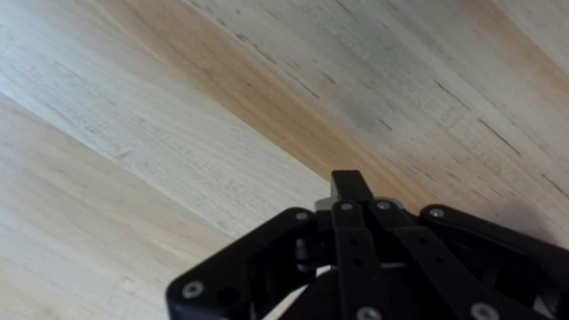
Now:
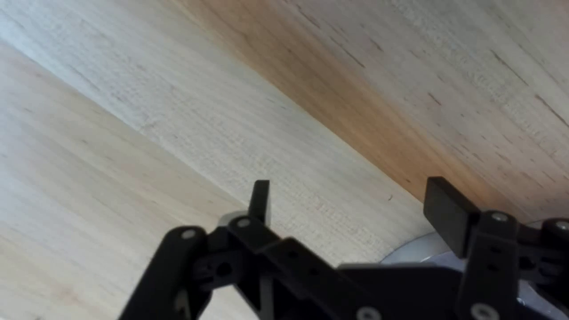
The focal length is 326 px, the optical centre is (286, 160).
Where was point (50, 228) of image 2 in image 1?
[32, 252]
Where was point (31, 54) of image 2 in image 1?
[8, 93]
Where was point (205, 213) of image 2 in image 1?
[177, 234]
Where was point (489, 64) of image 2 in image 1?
[433, 92]
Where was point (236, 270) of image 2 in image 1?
on the gripper
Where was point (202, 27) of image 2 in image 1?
[166, 65]
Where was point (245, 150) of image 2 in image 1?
[212, 176]
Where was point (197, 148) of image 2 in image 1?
[167, 174]
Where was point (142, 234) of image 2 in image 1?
[119, 256]
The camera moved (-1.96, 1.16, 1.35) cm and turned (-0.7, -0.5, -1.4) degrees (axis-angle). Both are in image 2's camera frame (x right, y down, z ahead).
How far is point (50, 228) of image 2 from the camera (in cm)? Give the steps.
Match in image 1: (32, 252)
Lens distortion: small
Without the rotation = (32, 252) rotated by (0.7, 0.5, 1.4) degrees = (35, 241)
Shift in x = 35 - 50 = -15 px
Pixels from centre = 35 - 286 = -251 px
Depth = (focal length * move right - pixels from centre * move ahead) / shift = (326 * (-1.96) - (-251) * 1.35) / (-15) = (-638.96 - (-338.85)) / (-15) = -300.11 / (-15) = 20.0 cm
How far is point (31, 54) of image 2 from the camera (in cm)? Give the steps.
Match in image 1: (8, 93)
Lens distortion: small
Without the rotation = (8, 93) rotated by (0.7, 0.5, 1.4) degrees = (14, 83)
Shift in y = 83 - 54 = 29 px
Pixels from centre = 83 - 160 = -77 px
Depth = (focal length * move down - pixels from centre * move ahead) / shift = (326 * 1.16 - (-77) * 1.35) / 29 = (378.16 - (-103.95)) / 29 = 482.11 / 29 = 16.6 cm
